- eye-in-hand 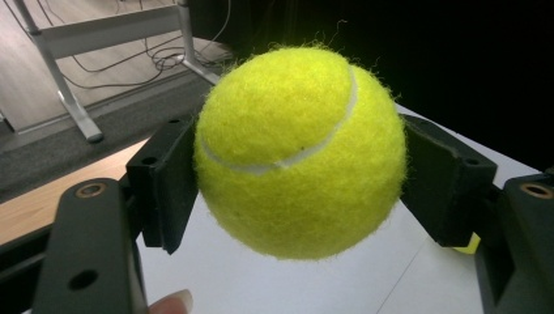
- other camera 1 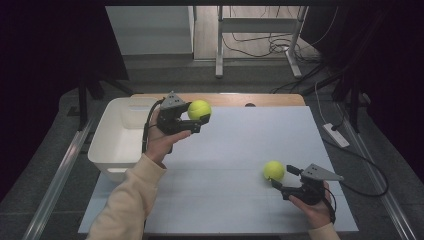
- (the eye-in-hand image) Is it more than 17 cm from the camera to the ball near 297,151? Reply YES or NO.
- NO
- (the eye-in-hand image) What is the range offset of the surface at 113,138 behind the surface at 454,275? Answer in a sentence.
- I'd say 108.4 cm.
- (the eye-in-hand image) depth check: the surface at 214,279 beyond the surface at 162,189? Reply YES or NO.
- YES
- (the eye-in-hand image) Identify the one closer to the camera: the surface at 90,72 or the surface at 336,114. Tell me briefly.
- The surface at 336,114, it seems.
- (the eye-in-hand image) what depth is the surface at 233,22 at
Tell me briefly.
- 178.2 cm.
